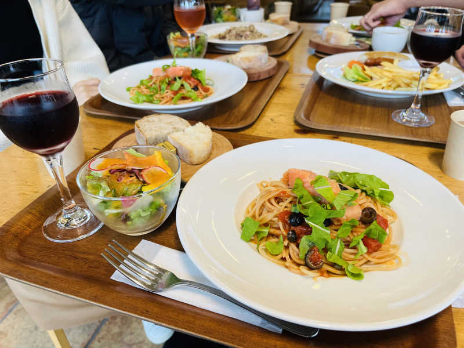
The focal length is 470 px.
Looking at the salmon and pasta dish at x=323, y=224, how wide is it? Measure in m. Just about 0.143 metres.
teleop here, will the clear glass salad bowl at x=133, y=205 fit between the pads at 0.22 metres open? Yep.
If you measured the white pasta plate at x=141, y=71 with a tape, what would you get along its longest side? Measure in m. It comes to about 0.258 metres.
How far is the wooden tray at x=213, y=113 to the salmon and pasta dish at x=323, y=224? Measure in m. The distance is about 0.335 metres.
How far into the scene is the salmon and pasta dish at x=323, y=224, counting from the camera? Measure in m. About 0.444 metres from the camera.
